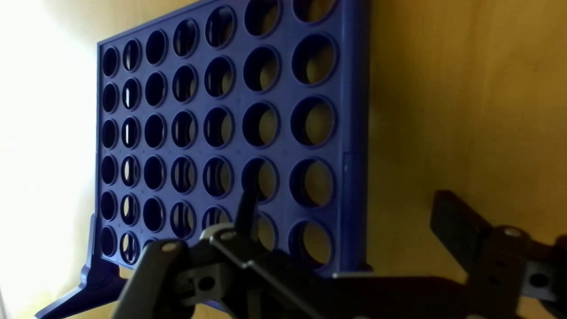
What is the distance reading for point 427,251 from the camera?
166 millimetres

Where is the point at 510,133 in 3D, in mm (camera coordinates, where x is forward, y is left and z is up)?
(140, -97, 12)

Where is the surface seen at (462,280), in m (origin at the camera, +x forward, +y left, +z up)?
(0.158, -0.086, -0.058)

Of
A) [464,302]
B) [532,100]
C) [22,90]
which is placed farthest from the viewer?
[22,90]

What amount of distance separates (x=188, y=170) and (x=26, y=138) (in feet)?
1.33

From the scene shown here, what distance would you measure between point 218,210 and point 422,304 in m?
0.13

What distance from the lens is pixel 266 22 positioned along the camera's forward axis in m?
0.18

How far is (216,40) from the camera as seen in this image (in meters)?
0.19

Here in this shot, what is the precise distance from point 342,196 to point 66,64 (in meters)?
0.39

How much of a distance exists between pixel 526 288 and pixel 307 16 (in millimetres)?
148

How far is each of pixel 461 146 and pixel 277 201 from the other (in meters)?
0.09

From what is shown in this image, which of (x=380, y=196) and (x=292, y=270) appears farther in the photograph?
(x=380, y=196)

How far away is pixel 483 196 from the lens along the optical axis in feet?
0.49

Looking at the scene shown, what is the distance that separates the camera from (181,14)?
20.5cm

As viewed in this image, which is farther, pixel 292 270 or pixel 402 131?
pixel 402 131

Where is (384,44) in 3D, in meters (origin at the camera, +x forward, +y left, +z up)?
(0.167, -0.051, 0.060)

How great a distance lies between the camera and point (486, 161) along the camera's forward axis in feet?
0.48

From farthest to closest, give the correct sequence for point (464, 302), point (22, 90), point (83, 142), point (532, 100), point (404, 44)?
point (22, 90)
point (83, 142)
point (404, 44)
point (532, 100)
point (464, 302)

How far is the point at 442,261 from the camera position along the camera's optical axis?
0.16 m

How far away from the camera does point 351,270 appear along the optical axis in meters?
0.14

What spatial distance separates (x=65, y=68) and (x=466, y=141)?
0.42 m

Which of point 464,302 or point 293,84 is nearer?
point 464,302

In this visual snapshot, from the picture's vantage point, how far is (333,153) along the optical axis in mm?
148
